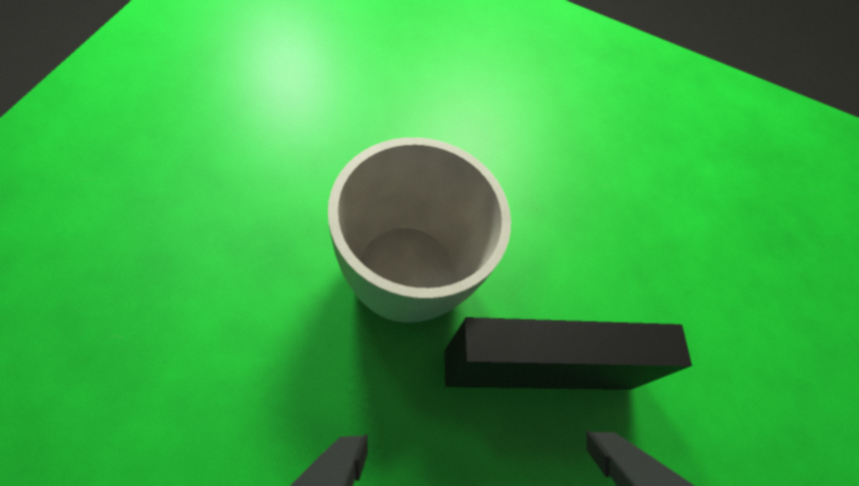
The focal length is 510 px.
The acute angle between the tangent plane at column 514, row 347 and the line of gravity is 90 deg.
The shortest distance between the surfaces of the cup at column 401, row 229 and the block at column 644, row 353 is 0.8 centimetres.
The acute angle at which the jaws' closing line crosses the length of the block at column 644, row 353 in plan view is 0 deg.
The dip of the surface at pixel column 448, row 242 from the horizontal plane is 72 deg.
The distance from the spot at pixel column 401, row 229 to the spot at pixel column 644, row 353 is 14.6 centimetres.
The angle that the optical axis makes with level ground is 62 deg.
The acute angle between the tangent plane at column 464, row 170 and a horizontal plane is 88 deg.
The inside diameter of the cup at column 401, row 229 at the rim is 7.5 centimetres.
